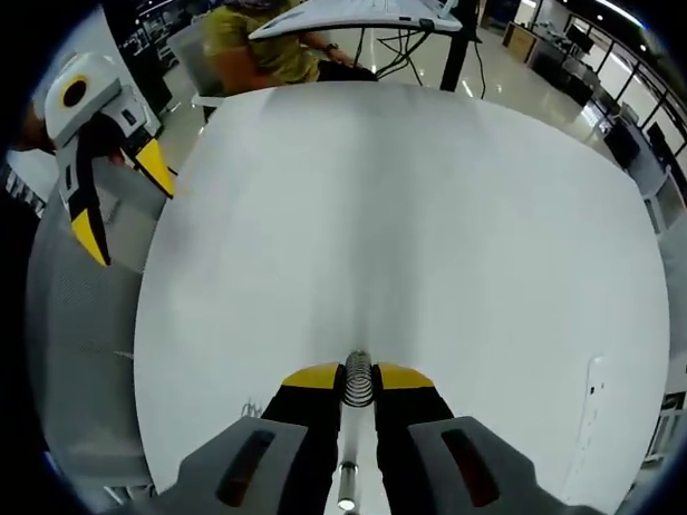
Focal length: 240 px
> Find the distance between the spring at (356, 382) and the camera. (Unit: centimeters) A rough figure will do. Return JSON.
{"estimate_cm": 10}
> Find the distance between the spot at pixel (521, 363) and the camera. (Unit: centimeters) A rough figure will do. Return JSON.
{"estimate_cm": 17}
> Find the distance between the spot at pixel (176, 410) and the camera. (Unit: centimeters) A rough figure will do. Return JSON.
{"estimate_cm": 16}
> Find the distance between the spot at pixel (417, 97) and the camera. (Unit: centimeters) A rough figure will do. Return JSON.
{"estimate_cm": 30}
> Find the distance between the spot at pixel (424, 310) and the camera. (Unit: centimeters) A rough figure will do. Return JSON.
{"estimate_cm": 19}
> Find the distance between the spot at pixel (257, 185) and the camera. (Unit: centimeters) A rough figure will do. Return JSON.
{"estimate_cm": 25}
